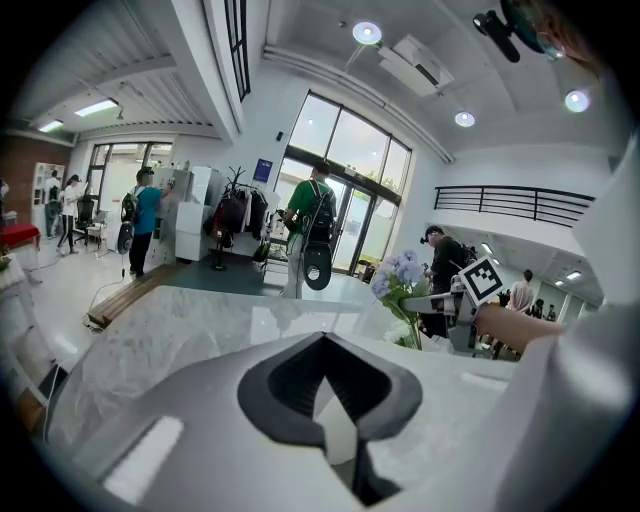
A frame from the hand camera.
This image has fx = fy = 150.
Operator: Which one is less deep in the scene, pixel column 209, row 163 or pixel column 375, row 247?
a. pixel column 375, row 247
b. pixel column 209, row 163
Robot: b
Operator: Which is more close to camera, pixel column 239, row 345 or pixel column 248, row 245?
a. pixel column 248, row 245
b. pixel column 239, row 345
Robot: b
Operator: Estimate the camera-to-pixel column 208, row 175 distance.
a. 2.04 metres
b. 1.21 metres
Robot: a
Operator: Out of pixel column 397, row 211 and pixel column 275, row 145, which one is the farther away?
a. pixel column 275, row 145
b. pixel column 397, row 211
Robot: b
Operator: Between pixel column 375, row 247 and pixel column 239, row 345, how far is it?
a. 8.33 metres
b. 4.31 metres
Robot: b
